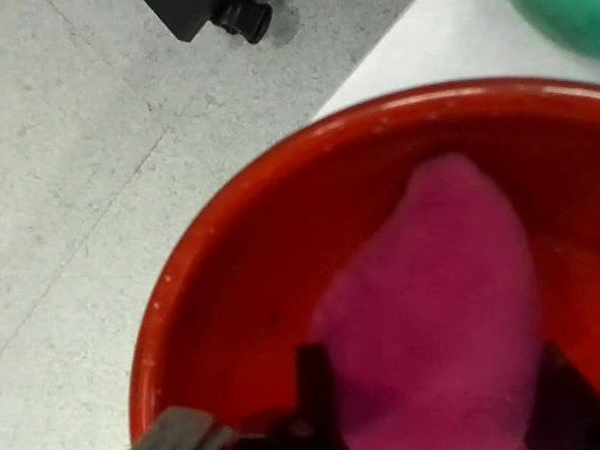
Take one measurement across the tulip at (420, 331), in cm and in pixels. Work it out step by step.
Physical size ≈ 4.5 cm
Edge pixels: (329, 364), (538, 289)
Size in the image = √((538 − 329)² + (364 − 289)²) = 222 px
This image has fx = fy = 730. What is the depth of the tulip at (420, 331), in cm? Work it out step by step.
Distance = focal length × physical size / size in the image = 730 × 4.5 / 222 = 14.8 cm
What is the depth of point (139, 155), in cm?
77.3
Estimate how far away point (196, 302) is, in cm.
17.8
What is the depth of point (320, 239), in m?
0.18
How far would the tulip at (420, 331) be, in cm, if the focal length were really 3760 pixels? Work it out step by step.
Distance = focal length × physical size / size in the image = 3760 × 4.5 / 222 = 76.2 cm
